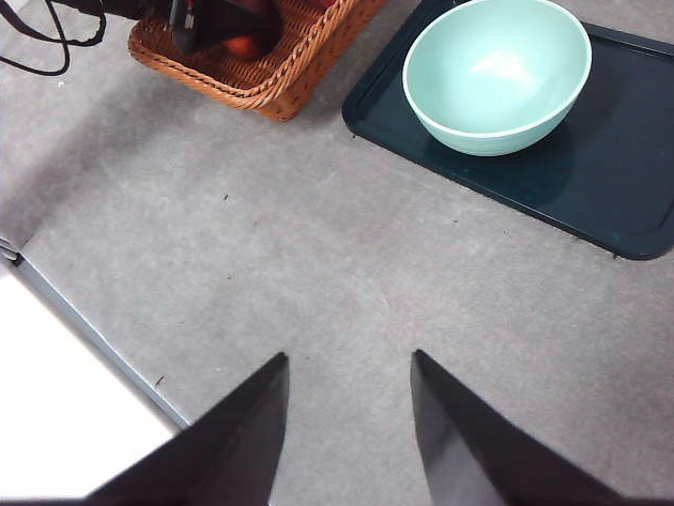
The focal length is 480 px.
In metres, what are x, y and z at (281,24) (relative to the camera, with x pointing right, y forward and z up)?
(-0.052, 0.463, 0.218)

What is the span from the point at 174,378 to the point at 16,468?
145mm

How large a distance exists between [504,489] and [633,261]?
0.285 metres

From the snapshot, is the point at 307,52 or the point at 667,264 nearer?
the point at 667,264

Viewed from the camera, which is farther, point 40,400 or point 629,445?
point 40,400

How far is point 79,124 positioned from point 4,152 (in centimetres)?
9.8

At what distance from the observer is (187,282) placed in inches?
15.51

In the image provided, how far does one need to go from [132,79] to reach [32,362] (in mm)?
301

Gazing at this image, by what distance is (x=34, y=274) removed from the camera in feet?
1.495

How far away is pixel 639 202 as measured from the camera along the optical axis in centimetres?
30.9

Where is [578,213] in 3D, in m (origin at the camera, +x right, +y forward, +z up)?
(0.160, 0.318, 0.026)

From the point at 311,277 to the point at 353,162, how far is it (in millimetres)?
104

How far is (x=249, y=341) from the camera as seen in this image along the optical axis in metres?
0.355

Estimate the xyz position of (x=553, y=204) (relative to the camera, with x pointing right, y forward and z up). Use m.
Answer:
(0.147, 0.325, 0.033)

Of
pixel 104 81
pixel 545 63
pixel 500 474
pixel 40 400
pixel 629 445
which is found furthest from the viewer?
pixel 104 81

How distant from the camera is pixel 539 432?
0.910ft

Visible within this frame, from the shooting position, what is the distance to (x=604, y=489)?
6.7 cm

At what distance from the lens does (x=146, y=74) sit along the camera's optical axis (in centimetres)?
52.0

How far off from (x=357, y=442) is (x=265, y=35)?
13.82 inches

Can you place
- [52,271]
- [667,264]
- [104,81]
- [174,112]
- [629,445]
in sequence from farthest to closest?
1. [104,81]
2. [174,112]
3. [52,271]
4. [667,264]
5. [629,445]

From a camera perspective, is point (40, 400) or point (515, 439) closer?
point (515, 439)

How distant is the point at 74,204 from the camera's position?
471mm

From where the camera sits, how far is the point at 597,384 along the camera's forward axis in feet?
0.913
